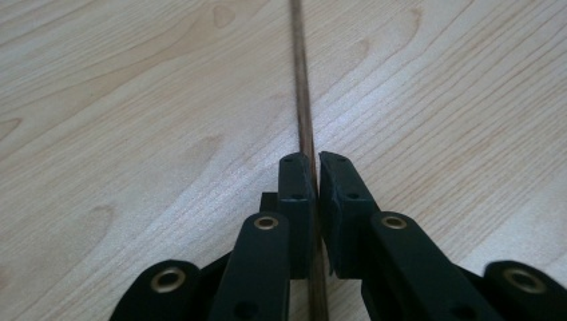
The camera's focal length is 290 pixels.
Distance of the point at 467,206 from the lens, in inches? I'd say 4.3 inches.
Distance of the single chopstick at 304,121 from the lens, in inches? I'd say 4.9 inches.
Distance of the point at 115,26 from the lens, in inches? I'd say 5.8 inches.
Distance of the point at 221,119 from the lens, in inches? I'd say 5.0 inches.
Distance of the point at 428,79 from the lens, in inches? I'd say 5.1 inches.
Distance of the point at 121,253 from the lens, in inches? I'd say 4.2 inches.
